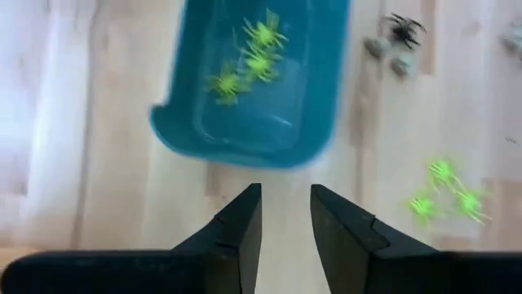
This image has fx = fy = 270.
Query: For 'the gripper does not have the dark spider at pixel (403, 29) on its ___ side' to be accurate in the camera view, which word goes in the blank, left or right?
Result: Left
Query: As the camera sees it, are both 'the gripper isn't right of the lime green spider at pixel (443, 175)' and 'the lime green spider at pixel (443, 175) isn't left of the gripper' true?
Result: Yes
